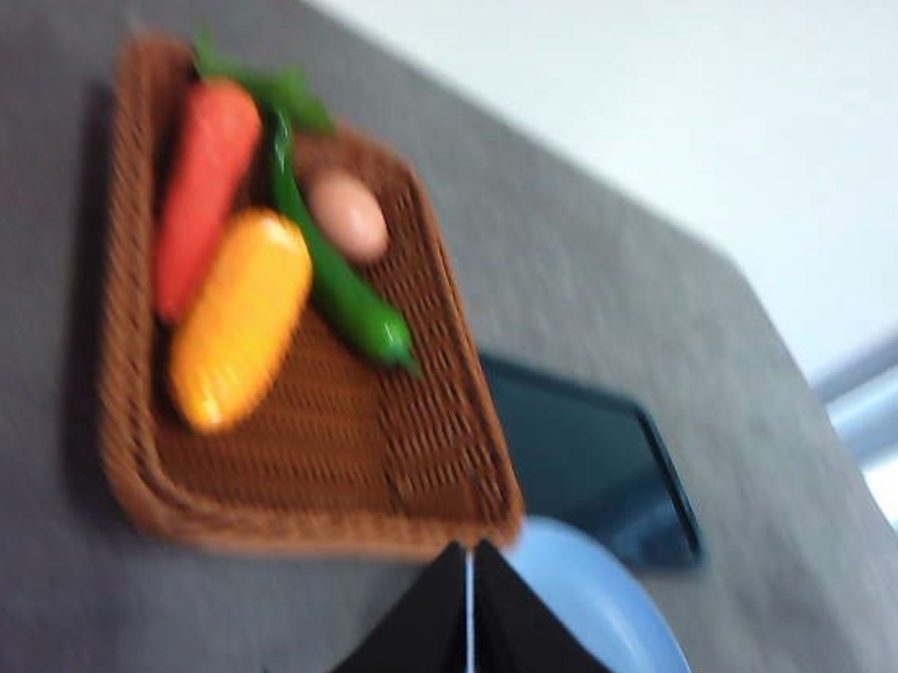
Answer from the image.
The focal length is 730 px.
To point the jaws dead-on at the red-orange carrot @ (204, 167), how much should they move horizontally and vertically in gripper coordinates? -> Left 0.134 m / up 0.045 m
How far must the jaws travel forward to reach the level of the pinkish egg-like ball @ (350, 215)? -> 0.352 m
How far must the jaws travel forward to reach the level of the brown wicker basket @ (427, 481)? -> 0.237 m
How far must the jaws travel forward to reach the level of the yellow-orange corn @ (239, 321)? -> 0.206 m
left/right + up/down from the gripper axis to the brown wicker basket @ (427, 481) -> Left 0.024 m / down 0.111 m
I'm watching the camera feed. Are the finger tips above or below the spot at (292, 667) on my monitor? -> Above
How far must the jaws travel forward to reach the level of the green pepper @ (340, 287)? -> 0.305 m
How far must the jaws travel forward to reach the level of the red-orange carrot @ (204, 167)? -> 0.277 m
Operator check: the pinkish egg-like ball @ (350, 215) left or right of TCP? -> Left
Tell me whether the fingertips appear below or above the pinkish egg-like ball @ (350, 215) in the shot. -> Below
